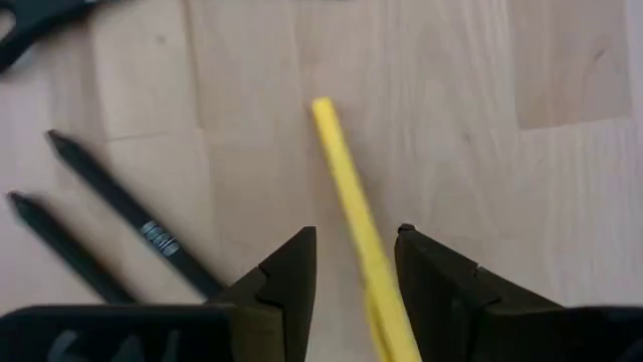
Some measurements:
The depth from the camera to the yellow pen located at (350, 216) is 13.6 cm.
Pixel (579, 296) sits 14.0 cm from the camera.
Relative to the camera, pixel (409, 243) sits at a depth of 9.0 cm.
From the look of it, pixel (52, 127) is 15.1 cm from the camera.
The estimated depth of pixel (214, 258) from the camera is 14.8 cm.
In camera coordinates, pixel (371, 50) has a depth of 14.1 cm.
